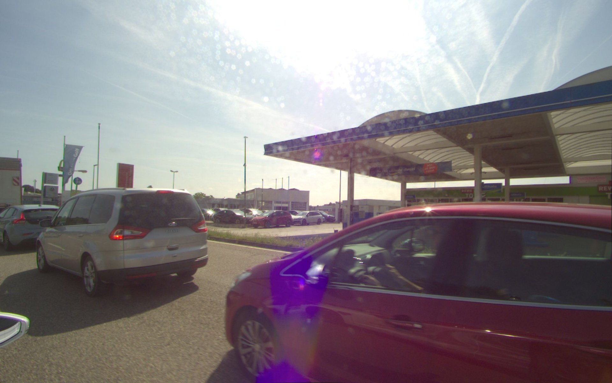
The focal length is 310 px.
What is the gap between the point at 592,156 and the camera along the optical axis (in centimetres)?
2022

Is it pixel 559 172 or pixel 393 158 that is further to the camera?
pixel 559 172

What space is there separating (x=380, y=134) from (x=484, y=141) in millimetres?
5515

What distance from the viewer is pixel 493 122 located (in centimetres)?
1268

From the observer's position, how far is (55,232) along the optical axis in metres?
6.18

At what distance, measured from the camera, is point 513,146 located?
1703 cm

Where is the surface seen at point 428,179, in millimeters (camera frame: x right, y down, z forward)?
(12885, -1765, 33072)

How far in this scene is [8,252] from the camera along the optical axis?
9.30 m

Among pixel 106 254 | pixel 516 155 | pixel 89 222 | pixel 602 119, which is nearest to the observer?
pixel 106 254

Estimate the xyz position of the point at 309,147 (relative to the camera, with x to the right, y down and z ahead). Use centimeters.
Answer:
(21, -278, 1838)

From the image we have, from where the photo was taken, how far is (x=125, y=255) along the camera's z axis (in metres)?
4.69

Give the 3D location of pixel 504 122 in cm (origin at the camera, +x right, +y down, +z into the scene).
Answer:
(804, -294, 1271)

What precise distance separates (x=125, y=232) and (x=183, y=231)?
898 millimetres

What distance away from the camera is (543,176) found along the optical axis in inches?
1102

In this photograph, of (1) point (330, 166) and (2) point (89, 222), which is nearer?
(2) point (89, 222)

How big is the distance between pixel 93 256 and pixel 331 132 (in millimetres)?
14088

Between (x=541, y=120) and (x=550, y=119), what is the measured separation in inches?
12.1

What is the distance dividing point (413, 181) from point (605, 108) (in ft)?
73.4

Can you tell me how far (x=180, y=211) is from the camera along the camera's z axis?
20.2 feet

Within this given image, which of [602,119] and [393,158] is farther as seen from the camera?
[393,158]

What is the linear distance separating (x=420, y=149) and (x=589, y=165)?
16675 mm

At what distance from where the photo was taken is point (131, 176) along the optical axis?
2350 cm

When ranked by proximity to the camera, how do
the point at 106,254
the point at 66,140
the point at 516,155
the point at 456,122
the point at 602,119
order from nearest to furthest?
the point at 106,254
the point at 456,122
the point at 602,119
the point at 516,155
the point at 66,140
